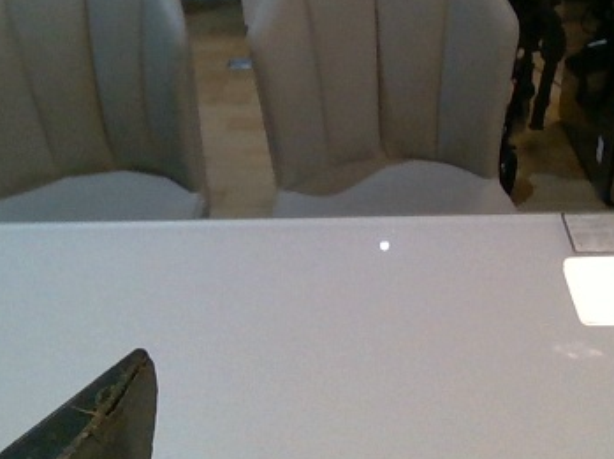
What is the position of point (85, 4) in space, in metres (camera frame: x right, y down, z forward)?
(-0.358, -0.367, 1.178)

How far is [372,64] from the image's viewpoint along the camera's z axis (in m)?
1.148

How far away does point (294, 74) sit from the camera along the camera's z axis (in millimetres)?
1118

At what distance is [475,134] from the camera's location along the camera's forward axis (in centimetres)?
115.2

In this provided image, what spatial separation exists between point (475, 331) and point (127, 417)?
0.569 m

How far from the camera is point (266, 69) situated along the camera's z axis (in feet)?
3.605

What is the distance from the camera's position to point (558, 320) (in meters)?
0.630

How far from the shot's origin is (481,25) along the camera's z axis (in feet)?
3.476

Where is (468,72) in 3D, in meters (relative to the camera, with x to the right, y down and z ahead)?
(0.260, -0.252, 1.104)

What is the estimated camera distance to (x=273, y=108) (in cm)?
113.6

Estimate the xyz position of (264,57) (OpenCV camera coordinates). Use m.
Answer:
(-0.063, -0.266, 1.089)

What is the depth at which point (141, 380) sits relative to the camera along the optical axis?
3.85 inches

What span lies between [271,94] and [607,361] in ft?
2.316

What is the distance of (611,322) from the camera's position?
24.48 inches
